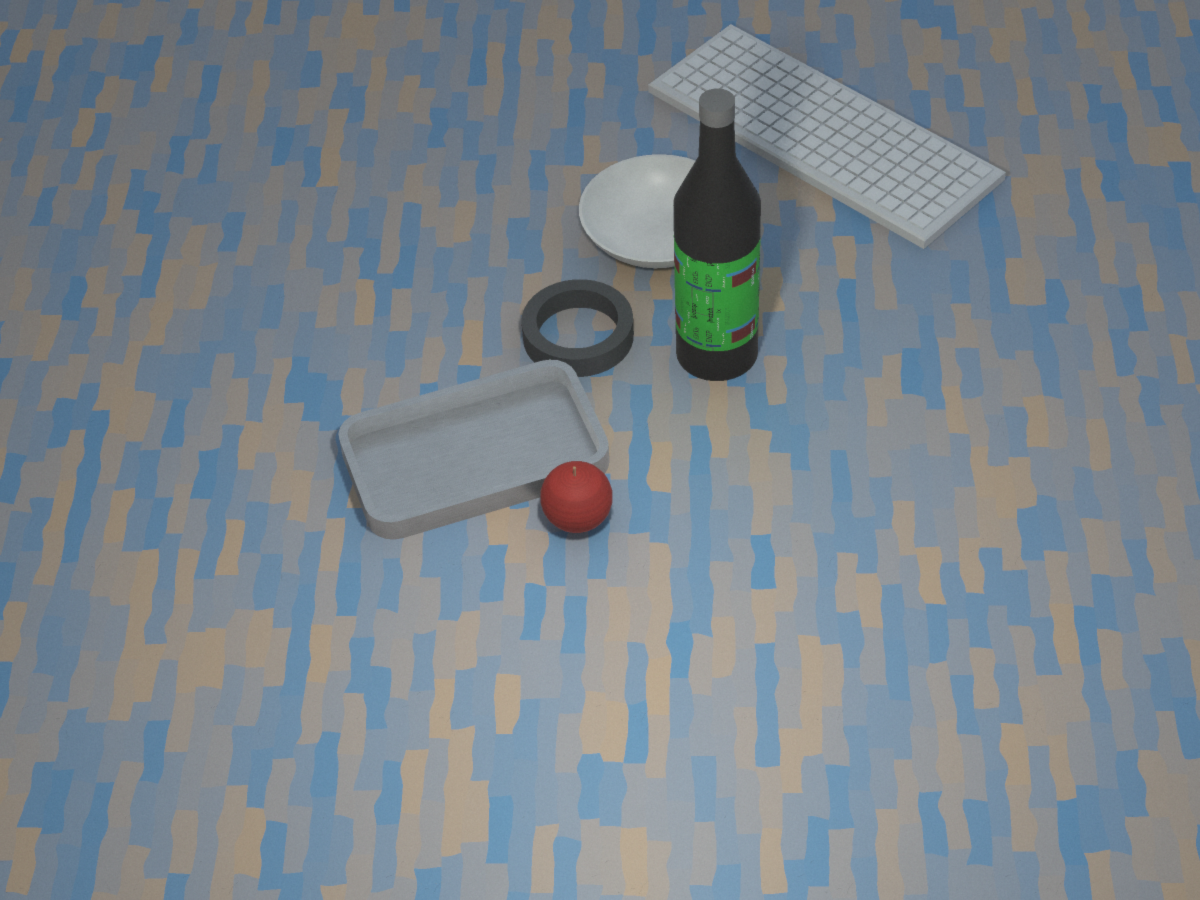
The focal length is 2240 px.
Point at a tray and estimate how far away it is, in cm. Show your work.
Pixel: (469, 447)
Endpoints: (353, 483), (594, 412)
Size in the image = sqrt((594 - 353)^2 + (483 - 412)^2) = 251 px
Real size: about 22.4 cm
Distance from the camera = focal length * real size / size in the image = 2240 * 22.4 / 251 = 199.9 cm
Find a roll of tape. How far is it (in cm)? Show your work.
Pixel: (579, 298)
Endpoints: (522, 328), (633, 328)
Size in the image = 633 - 522 = 111 px
Real size: about 10.3 cm
Distance from the camera = focal length * real size / size in the image = 2240 * 10.3 / 111 = 207.9 cm
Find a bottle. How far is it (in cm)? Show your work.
Pixel: (717, 252)
Endpoints: (674, 234), (759, 234)
Size in the image = 759 - 674 = 85 px
Real size: about 7.3 cm
Distance from the camera = focal length * real size / size in the image = 2240 * 7.3 / 85 = 192.4 cm
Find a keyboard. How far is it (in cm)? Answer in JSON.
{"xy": [833, 136], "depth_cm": 223.9}
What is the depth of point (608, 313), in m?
2.106
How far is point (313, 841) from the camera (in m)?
1.746
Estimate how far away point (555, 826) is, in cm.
174.6
